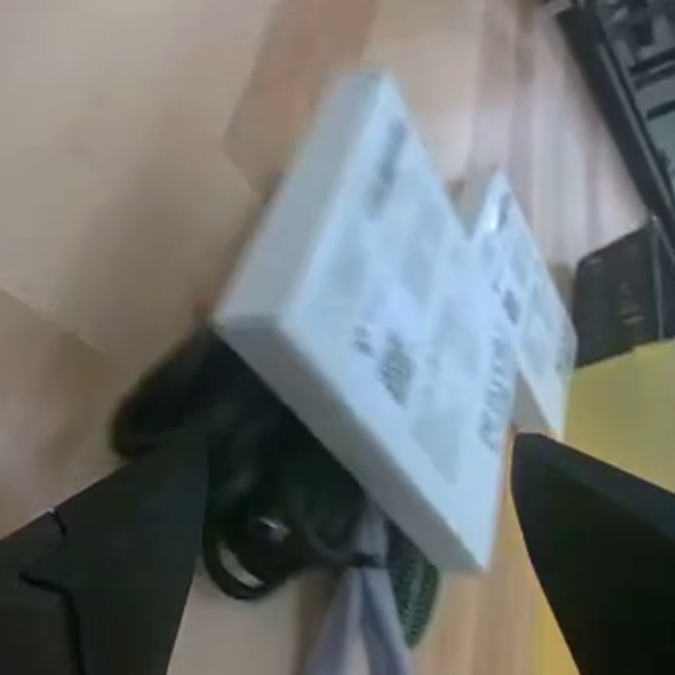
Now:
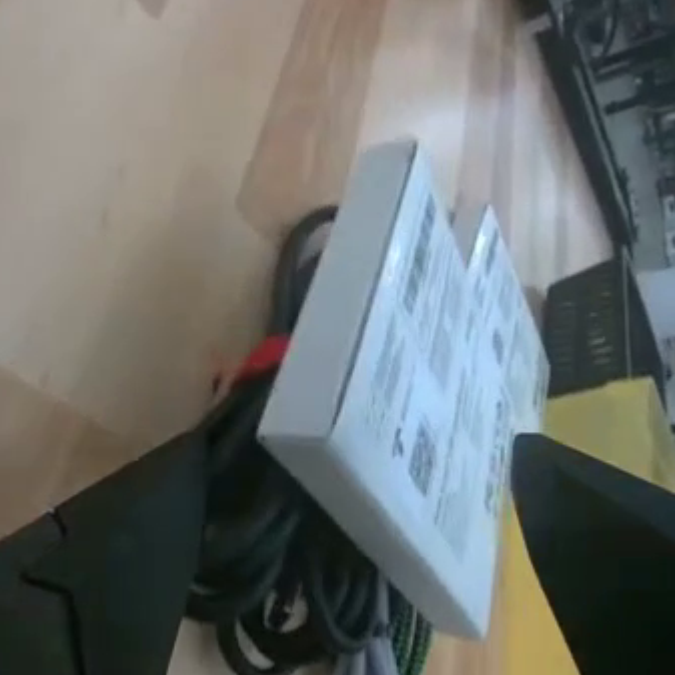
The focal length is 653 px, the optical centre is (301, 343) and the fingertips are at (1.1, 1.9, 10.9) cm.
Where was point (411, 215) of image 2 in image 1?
[378, 134]
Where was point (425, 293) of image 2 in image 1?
[393, 209]
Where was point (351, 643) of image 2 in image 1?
[334, 555]
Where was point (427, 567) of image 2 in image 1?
[410, 484]
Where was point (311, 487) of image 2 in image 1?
[271, 380]
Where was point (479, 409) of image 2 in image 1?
[472, 341]
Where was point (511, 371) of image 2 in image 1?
[529, 332]
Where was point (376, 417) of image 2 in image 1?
[333, 310]
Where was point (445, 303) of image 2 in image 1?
[422, 225]
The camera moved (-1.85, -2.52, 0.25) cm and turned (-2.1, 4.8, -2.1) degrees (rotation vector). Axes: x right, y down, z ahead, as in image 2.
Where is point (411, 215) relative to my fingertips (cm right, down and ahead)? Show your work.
In image 1: (378, 134)
Lens distortion: small
With the camera's turn undone = (378, 134) rotated by (2.1, -4.8, 2.1) degrees = (332, 111)
Disparity in y = 111 - 215 = -104 px
Pixels from centre = 111 - 343 = -232 px
Depth = (focal length * move down - pixels from centre * move ahead) / disparity = (653 * (-2.52) - (-232) * 0.25) / (-104) = (-1645.56 - (-58)) / (-104) = -1587.56 / (-104) = 15.3 cm
Right of the camera = (x - centre x) * depth / focal length = (411 - 301) * 15.3 / 653 = 2.6 cm
Down from the camera = (y - centre y) * depth / focal length = (215 - 343) * 15.3 / 653 = -3.0 cm
Offset = (right, down, depth) - fingertips = (2.6, -3.0, 15.3) - (1.1, 1.9, 10.9) = (1.5, -4.9, 4.4) cm
Between the fingers? no
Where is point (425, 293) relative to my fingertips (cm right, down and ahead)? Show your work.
In image 1: (393, 209)
Lens distortion: small
With the camera's turn undone = (393, 209) rotated by (2.1, -4.8, 2.1) degrees = (344, 188)
Disparity in y = 188 - 293 = -105 px
Pixels from centre = 188 - 343 = -155 px
Depth = (focal length * move down - pixels from centre * move ahead) / disparity = (653 * (-2.52) - (-155) * 0.25) / (-105) = (-1645.56 - (-38.75)) / (-105) = -1606.81 / (-105) = 15.3 cm
Right of the camera = (x - centre x) * depth / focal length = (425 - 301) * 15.3 / 653 = 2.9 cm
Down from the camera = (y - centre y) * depth / focal length = (293 - 343) * 15.3 / 653 = -1.2 cm
Offset = (right, down, depth) - fingertips = (2.9, -1.2, 15.3) - (1.1, 1.9, 10.9) = (1.8, -3.1, 4.4) cm
Between the fingers? no
